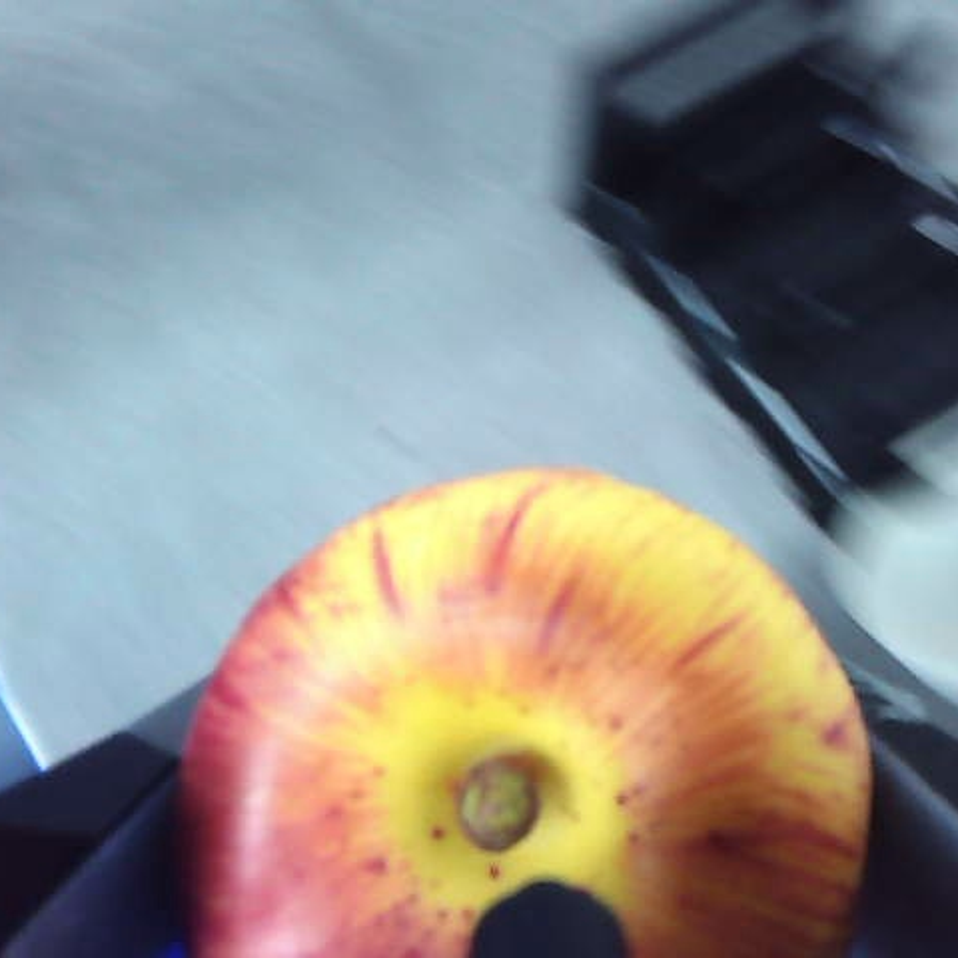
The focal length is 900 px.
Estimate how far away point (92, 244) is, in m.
0.339
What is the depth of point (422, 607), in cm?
8.5
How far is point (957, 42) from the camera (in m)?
0.372
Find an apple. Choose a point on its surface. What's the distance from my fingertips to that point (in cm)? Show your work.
Where the fingertips would meet: at (532, 650), depth: about 13.4 cm
Apple: at (527, 677), depth: about 8.4 cm
Forward = object depth - fingertip depth = 8.4 - 13.4 = -5.0 cm
Right of the fingertips: about 0.0 cm
Down from the fingertips: about -0.7 cm
Straight-line distance = sqrt(forward^2 + right^2 + down^2) = sqrt((-5.0)^2 + 0.0^2 + (-0.7)^2) = 5.0 cm
